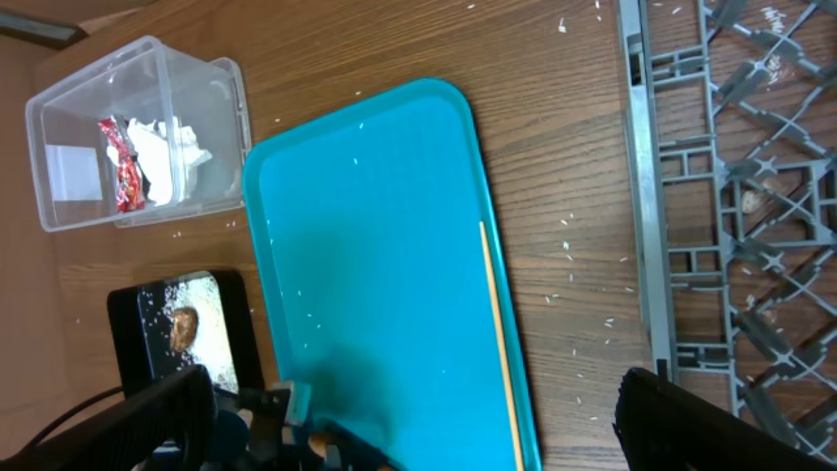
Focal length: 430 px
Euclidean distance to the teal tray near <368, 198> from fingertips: 36.6 cm.
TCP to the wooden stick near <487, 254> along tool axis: 27.7 cm.
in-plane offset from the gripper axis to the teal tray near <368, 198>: Left by 5.2 cm; down by 8.2 cm.
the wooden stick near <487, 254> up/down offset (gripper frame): Down by 10.9 cm.
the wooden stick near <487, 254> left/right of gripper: Right.
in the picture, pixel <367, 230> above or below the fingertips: Above.
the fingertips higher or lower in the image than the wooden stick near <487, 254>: Lower.
